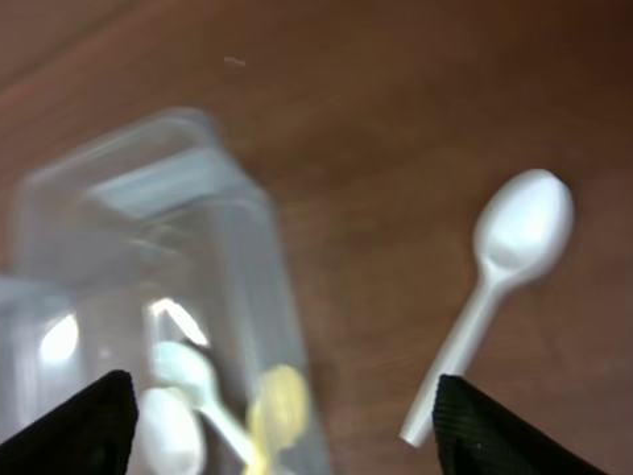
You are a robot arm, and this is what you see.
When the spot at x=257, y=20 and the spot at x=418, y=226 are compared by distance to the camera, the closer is the spot at x=418, y=226.
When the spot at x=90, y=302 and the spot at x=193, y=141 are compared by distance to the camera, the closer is the spot at x=193, y=141.
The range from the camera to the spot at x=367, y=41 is 0.308 metres.
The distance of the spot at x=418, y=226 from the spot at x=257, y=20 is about 0.210 metres.
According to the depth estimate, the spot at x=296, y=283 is 0.287 metres from the camera.
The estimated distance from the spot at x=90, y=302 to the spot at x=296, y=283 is 0.172 metres.
